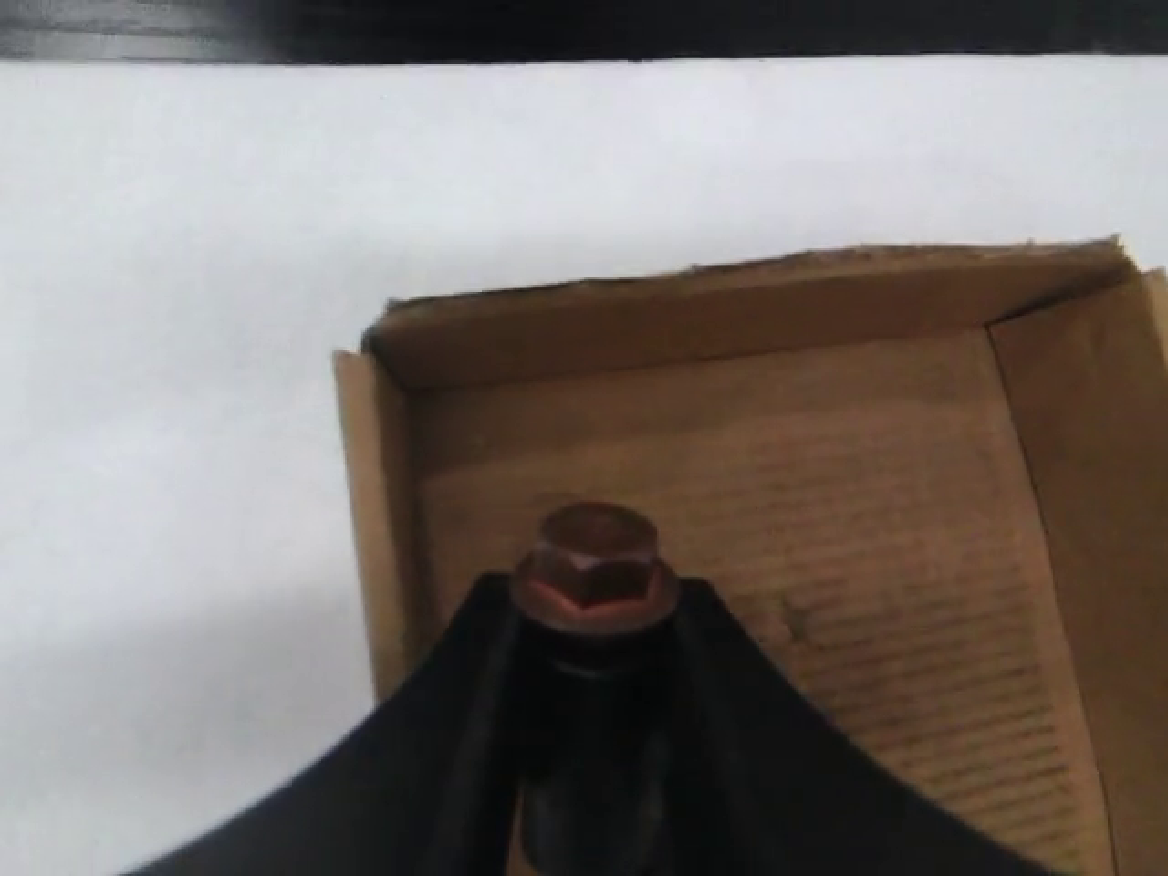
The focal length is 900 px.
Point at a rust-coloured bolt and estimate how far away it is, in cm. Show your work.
Pixel: (594, 579)
Edges: (519, 568), (668, 568)
Size in pixels = 668 - 519 = 149 px
True size ≈ 1.8 cm
Distance from the camera = focal length × true size / size in pixels = 900 × 1.8 / 149 = 10.9 cm
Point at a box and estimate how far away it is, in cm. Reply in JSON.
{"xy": [902, 446], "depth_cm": 20.3}
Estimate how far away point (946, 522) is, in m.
0.202
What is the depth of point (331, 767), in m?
0.072
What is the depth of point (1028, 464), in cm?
20.7
